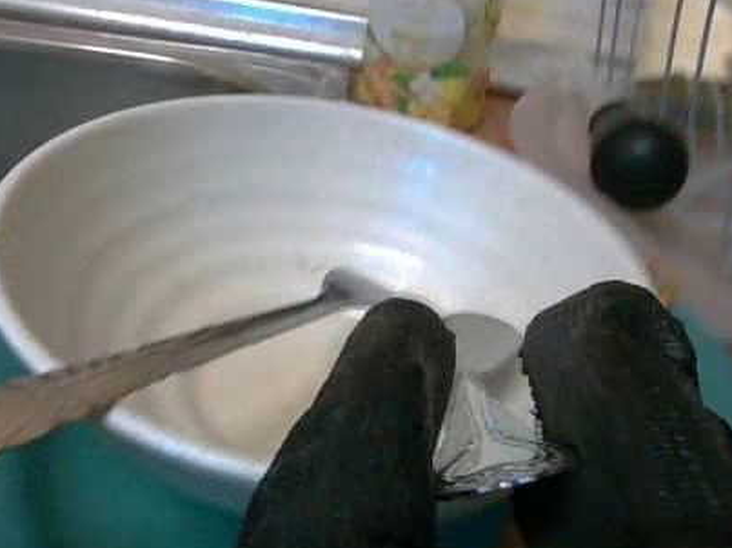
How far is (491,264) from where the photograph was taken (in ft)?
0.738

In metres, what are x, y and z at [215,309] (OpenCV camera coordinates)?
(-0.045, 0.011, 0.224)

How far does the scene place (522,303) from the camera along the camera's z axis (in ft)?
0.701

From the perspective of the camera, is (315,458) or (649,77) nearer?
(315,458)

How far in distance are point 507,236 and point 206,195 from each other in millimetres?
93

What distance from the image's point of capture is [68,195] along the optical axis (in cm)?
19.3

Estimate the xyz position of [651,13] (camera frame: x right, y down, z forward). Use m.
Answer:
(0.174, -0.160, 0.427)

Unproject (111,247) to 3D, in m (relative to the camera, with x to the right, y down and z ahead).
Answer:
(-0.070, -0.007, 0.205)

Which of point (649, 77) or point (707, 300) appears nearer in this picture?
point (707, 300)

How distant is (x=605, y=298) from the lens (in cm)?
8.9

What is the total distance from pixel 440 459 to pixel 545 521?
0.014 m

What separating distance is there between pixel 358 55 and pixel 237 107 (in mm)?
302

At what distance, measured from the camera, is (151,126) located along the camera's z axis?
0.218 m

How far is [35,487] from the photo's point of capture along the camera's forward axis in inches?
6.75

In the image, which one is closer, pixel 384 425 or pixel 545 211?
pixel 384 425

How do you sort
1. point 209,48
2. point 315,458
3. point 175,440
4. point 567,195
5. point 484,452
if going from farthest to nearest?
1. point 209,48
2. point 567,195
3. point 175,440
4. point 484,452
5. point 315,458

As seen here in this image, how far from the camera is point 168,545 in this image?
172 mm

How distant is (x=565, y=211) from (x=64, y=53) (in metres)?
0.386

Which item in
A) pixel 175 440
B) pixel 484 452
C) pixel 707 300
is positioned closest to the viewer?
pixel 484 452

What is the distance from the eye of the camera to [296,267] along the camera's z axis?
0.775ft

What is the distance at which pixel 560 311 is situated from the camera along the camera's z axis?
3.65 inches
